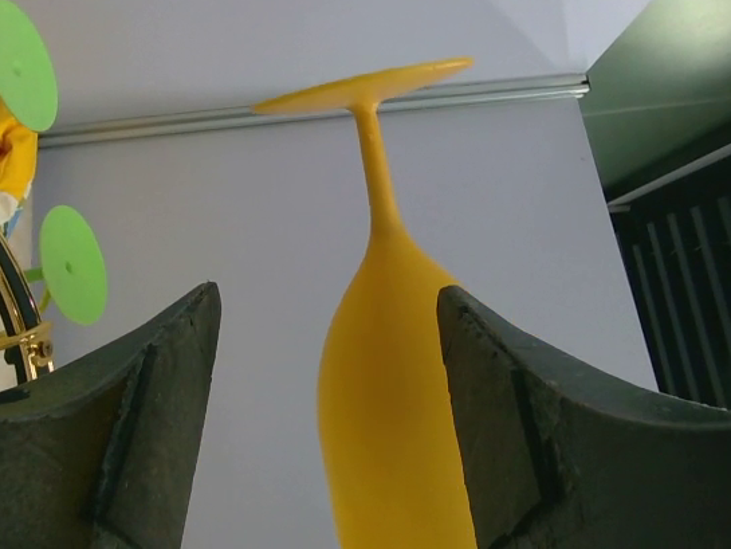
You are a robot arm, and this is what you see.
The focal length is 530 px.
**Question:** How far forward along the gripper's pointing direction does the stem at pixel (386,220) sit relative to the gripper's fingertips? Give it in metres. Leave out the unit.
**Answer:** 0.037

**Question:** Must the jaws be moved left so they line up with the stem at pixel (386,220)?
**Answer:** no

